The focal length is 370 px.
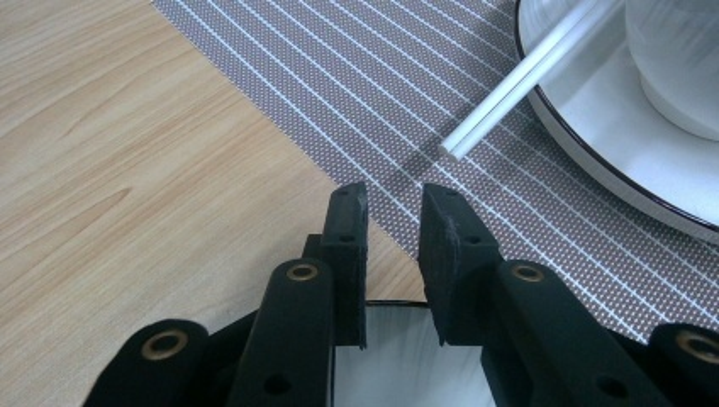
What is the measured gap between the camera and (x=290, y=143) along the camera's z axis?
167mm

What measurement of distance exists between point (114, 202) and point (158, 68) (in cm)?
7.6

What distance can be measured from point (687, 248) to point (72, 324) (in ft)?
0.77

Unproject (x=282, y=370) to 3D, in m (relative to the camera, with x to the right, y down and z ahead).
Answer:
(-0.011, 0.023, 0.050)

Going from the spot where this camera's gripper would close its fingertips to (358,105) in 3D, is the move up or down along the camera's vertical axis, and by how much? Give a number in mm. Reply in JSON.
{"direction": "up", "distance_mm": 54}

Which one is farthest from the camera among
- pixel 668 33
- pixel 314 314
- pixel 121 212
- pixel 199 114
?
pixel 199 114

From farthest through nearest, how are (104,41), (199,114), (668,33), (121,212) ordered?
(104,41) > (199,114) > (121,212) > (668,33)

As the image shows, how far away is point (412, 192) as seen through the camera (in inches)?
6.12

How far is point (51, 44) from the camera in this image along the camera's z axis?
195 mm

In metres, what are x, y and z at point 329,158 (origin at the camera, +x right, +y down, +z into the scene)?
(-0.013, -0.020, 0.163)

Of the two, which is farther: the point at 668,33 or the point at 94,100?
the point at 94,100

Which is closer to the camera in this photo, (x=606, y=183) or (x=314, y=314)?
(x=314, y=314)

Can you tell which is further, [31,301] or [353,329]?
[31,301]

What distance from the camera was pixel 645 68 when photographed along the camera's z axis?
0.14m

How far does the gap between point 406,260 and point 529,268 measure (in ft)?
0.24

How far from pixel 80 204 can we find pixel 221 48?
3.99 inches

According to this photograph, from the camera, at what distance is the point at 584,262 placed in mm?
142

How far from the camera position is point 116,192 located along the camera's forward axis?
6.16 inches

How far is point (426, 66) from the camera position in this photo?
0.19 meters

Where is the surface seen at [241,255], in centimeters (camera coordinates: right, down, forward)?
(-4.6, 2.0, 14.4)

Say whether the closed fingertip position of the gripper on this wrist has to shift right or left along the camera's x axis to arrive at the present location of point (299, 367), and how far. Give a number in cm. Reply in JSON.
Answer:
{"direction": "left", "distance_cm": 1.8}

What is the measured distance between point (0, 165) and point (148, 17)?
10.5 cm

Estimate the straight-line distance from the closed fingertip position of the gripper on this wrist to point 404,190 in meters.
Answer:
0.04

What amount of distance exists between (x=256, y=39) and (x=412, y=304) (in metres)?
0.17

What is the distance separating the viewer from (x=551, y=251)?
144mm

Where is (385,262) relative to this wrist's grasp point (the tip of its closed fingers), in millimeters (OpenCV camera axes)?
(0, 15, 29)

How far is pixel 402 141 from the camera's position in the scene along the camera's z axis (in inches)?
6.55
